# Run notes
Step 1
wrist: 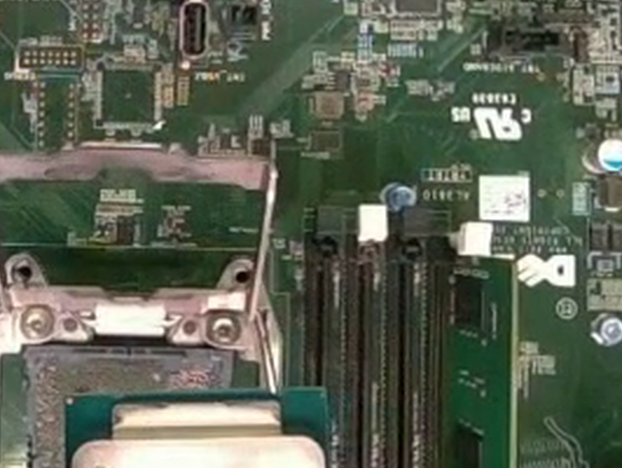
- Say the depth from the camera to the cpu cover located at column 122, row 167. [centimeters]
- Maybe 22.6 centimeters.
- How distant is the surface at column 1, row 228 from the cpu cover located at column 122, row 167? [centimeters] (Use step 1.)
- 3.5 centimeters
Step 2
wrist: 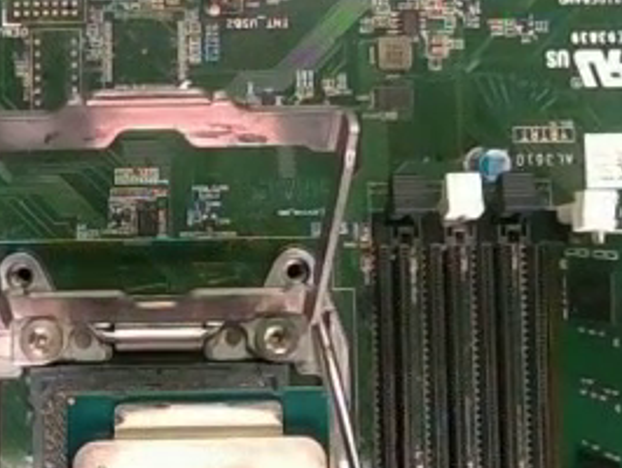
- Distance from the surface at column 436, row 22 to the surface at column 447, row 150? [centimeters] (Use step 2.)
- ~2.7 centimeters
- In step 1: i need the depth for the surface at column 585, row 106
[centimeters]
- Around 25.1 centimeters.
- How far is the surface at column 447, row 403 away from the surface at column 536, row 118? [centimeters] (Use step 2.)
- 6.1 centimeters or so.
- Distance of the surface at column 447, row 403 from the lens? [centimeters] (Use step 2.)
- The depth is 19.5 centimeters.
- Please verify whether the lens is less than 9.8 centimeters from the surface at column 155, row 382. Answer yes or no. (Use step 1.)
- No
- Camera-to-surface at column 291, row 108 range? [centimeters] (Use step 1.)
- Around 23.9 centimeters.
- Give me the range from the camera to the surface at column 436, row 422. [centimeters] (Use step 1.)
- I'd estimate 24.2 centimeters.
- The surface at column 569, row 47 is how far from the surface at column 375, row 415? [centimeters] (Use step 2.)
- approx 8.5 centimeters
